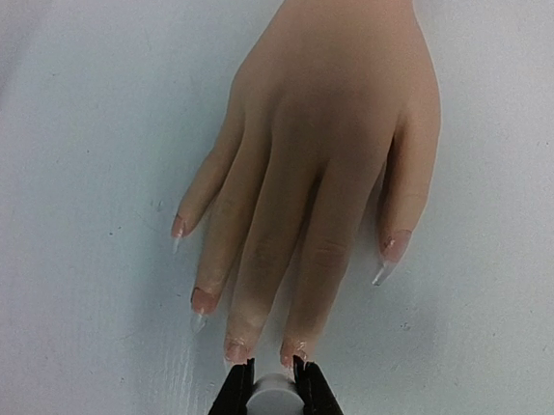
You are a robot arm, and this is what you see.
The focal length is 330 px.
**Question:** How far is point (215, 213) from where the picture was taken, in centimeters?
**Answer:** About 12.8cm.

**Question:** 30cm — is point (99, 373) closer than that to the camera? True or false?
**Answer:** True.

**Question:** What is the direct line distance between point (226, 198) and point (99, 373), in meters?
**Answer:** About 0.115m.

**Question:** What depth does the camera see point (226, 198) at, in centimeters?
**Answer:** About 12.6cm.

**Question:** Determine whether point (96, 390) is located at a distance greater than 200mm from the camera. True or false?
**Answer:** False.

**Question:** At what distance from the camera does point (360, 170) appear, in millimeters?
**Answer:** About 112mm.

